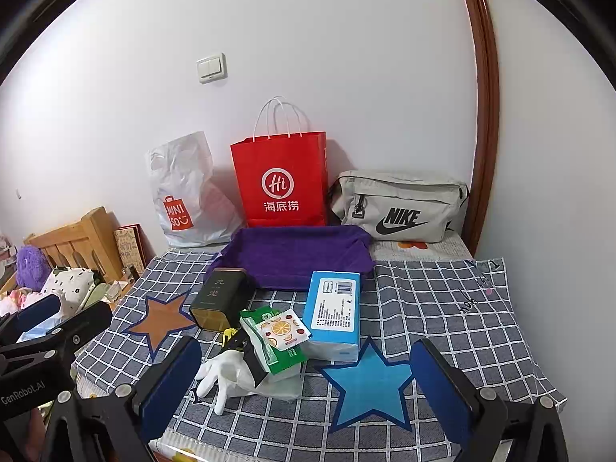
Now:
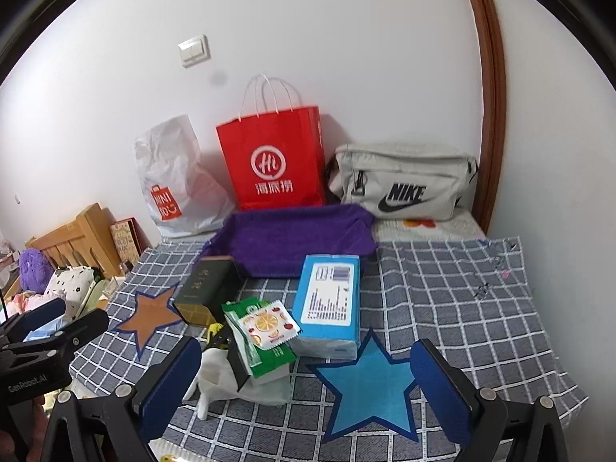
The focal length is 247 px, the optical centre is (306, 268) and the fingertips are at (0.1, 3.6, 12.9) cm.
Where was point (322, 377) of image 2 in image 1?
[327, 376]
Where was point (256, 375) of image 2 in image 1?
[273, 373]
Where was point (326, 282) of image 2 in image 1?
[332, 295]
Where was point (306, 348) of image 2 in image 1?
[314, 351]
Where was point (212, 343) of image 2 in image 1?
[228, 346]
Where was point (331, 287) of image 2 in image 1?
[336, 299]
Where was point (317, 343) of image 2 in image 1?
[324, 347]
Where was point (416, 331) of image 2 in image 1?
[408, 338]
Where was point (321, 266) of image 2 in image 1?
[327, 281]
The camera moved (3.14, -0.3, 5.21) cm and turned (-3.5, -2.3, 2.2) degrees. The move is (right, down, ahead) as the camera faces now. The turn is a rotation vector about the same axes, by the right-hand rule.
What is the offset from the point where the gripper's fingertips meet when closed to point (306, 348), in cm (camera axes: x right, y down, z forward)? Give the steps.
In image 1: (314, 351)
Lens distortion: small
Without the rotation = (314, 351) rotated by (3.5, 2.3, -2.2) degrees = (327, 334)
Parallax in x = 327 - 306 = 21 px
Pixels from centre = 327 - 306 = 21 px
Depth = (focal length * move right - pixels from centre * move ahead) / parallax = (247 * 3.14 - 21 * 5.21) / 21 = (775.58 - 109.41) / 21 = 666.17 / 21 = 31.7 cm
Right of the camera ~ 0.1 cm
Down from the camera ~ 10.6 cm
From the fingertips = (right, down, depth) - fingertips = (0.1, 10.6, 31.7) - (0.1, 3.6, 12.9) = (0.0, 7.0, 18.8) cm
Would the fingertips close on that exact spot? no
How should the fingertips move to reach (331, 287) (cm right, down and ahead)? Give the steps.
In image 1: (336, 299)
Lens distortion: small
Without the rotation = (336, 299) rotated by (3.5, 2.3, -2.2) degrees = (347, 283)
Parallax in x = 347 - 331 = 16 px
Pixels from centre = 347 - 306 = 41 px
Depth = (focal length * move right - pixels from centre * move ahead) / parallax = (247 * 3.14 - 41 * 5.21) / 16 = (775.58 - 213.61) / 16 = 561.97 / 16 = 35.1 cm
Right of the camera ~ 3.7 cm
Down from the camera ~ 2.6 cm
From the fingertips = (right, down, depth) - fingertips = (3.7, 2.6, 35.1) - (0.1, 3.6, 12.9) = (3.6, -1.0, 22.2) cm
Would the fingertips close on that exact spot? no
